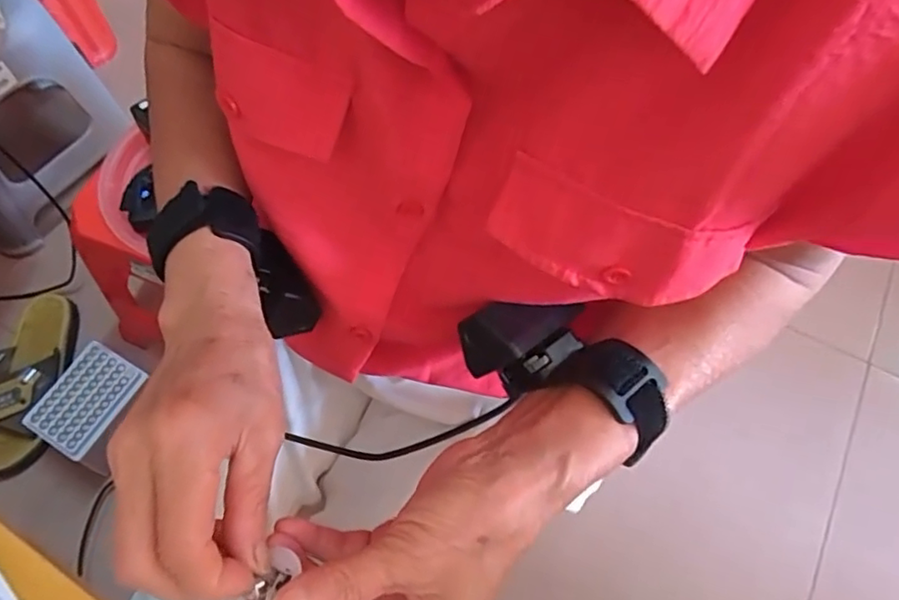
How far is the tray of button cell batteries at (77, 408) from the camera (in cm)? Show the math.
Edges: (120, 355), (48, 444)
Physical size: about 14.3 cm
Apparent size = sqrt((120 - 48)^2 + (444 - 355)^2) = 114 px
Focal length: about 590 px
Depth = focal length * physical size / apparent size = 590 * 14.3 / 114 = 74.0 cm
